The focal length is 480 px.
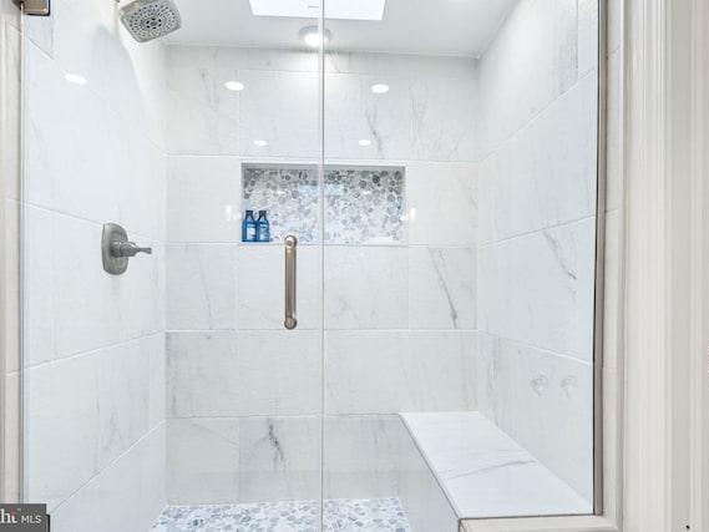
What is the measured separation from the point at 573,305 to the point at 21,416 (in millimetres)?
1527

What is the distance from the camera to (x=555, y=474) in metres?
1.46

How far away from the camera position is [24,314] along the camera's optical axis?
1.21m

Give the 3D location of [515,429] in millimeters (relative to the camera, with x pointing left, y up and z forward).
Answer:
(-545, -553, 1607)

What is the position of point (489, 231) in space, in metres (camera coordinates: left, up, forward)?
(-0.46, 0.12, 1.61)

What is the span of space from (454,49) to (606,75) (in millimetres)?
507

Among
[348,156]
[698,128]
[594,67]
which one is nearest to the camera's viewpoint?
[698,128]

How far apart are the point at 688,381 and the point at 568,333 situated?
1.17 feet

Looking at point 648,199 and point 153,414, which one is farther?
point 153,414

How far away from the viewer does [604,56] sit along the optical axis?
1.29 metres

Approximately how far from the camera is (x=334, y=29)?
1.54 m

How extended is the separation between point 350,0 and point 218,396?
1356mm

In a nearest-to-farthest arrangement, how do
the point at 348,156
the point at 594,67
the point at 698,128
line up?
the point at 698,128
the point at 594,67
the point at 348,156

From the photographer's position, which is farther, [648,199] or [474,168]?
[474,168]

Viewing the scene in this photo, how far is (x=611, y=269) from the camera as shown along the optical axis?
4.12ft

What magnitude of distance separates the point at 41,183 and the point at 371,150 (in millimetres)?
945

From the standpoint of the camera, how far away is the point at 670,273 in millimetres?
1109

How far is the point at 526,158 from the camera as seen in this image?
159 cm

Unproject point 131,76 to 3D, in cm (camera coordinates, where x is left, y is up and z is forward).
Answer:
(70, 59, 149)

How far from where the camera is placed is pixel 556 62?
4.92ft

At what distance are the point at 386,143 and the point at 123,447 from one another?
1.27 meters

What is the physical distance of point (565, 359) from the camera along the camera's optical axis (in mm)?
1445
